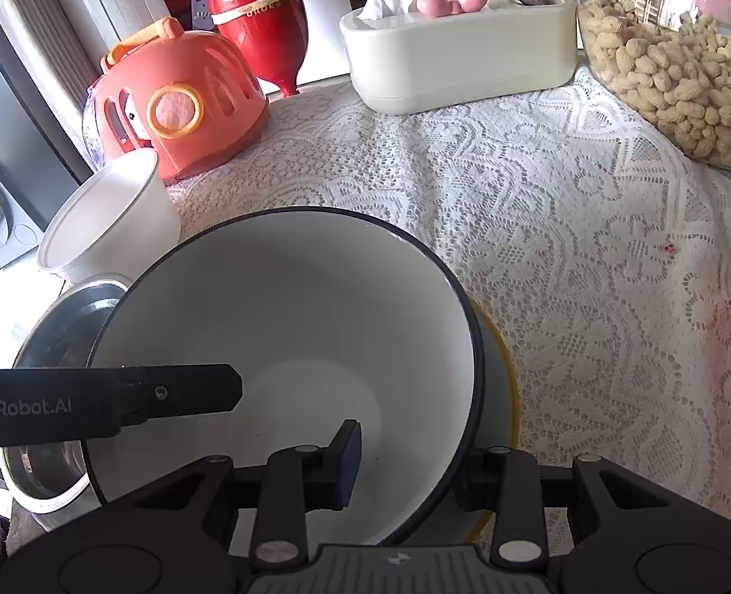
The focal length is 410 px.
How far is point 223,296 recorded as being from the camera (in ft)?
0.547

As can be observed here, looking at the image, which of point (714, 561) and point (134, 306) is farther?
point (134, 306)

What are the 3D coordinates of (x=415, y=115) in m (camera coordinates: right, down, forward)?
(0.048, -0.187, 0.392)

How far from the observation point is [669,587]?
0.114 ft

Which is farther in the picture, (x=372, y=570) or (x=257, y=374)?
(x=257, y=374)

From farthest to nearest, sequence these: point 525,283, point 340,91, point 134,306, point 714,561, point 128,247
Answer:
1. point 340,91
2. point 128,247
3. point 525,283
4. point 134,306
5. point 714,561

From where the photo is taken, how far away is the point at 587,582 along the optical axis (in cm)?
4.1

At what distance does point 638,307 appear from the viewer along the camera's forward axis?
0.216 metres

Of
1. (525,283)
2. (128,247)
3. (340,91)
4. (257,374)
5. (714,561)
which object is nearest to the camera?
(714,561)

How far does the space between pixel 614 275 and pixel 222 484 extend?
25.5 centimetres

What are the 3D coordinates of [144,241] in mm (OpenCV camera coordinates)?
(-182, -49, 305)

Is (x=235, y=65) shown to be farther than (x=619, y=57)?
Yes

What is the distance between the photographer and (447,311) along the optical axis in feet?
0.418

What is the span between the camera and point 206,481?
0.074 m

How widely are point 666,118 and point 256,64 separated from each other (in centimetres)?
113.2

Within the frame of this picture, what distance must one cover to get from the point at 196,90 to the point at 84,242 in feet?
0.606

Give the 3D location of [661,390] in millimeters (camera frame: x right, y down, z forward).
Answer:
(165, 49, 183)

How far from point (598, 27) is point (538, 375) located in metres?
0.318

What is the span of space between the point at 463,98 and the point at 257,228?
0.313 metres

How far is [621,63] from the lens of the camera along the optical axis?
10.46 inches

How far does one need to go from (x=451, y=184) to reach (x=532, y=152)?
7.9 centimetres

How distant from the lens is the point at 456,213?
0.292 metres

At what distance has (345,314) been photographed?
167 mm
